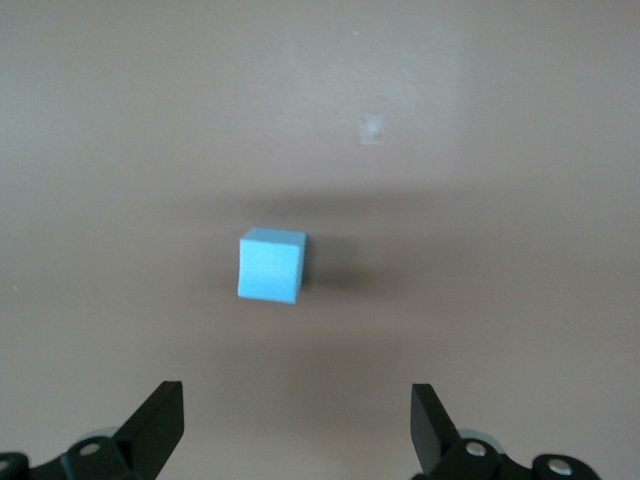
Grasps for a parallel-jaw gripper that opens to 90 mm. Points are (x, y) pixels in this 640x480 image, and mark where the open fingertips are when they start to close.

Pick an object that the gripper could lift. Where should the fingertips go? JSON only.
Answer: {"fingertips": [[236, 258], [309, 265]]}

